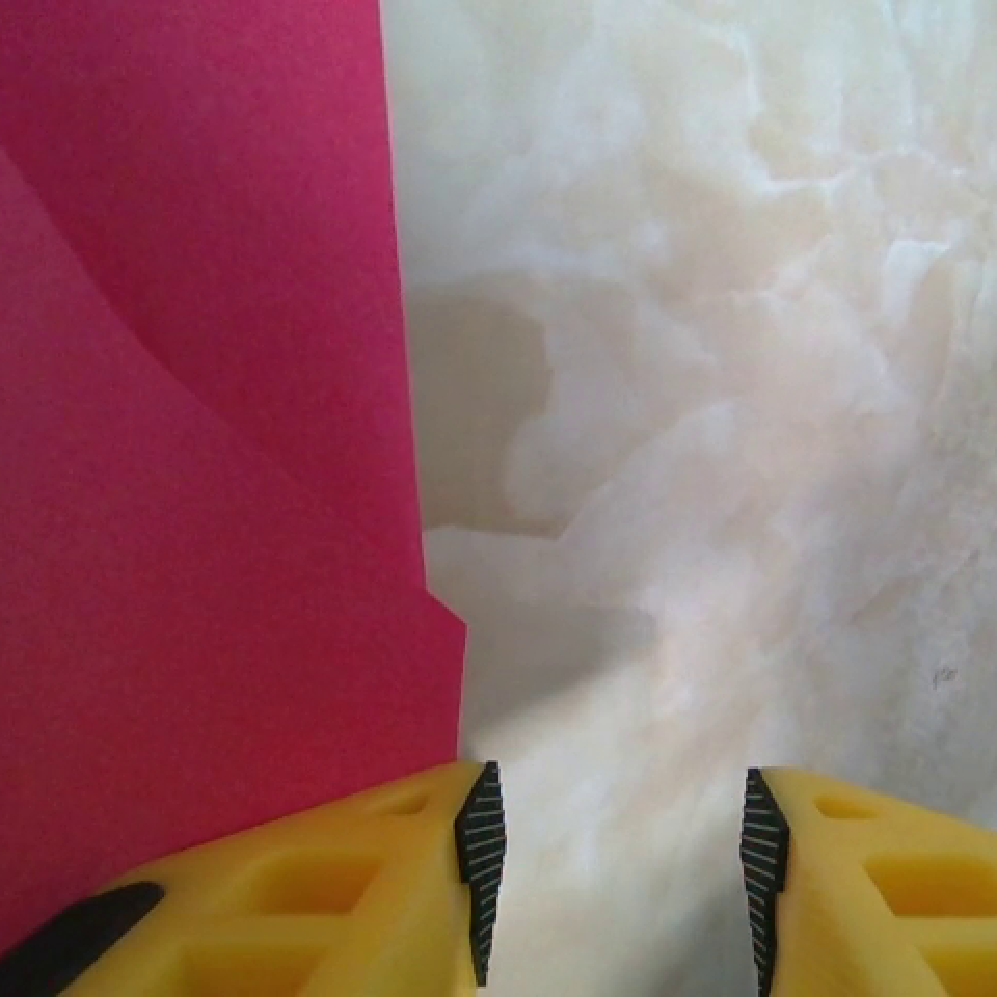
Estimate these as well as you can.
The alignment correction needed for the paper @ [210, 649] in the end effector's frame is 1.3 inches left and 1.3 inches up.
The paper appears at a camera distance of 2.5 inches.
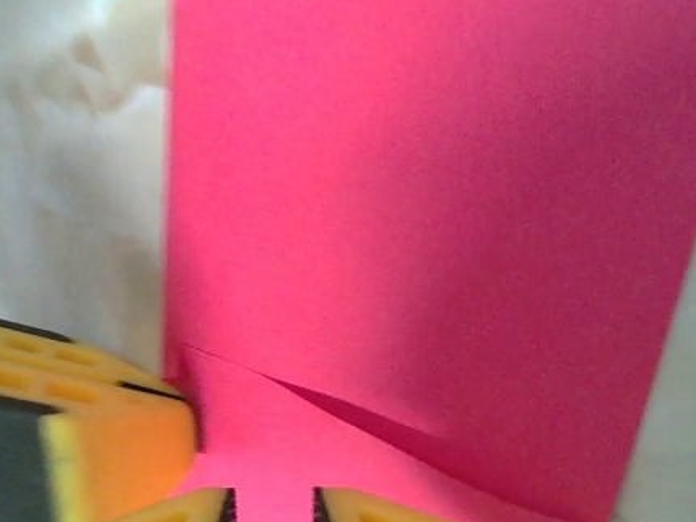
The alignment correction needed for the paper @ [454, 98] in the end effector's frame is 1.1 inches right and 2.2 inches up.
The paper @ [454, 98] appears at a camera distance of 3.8 inches.
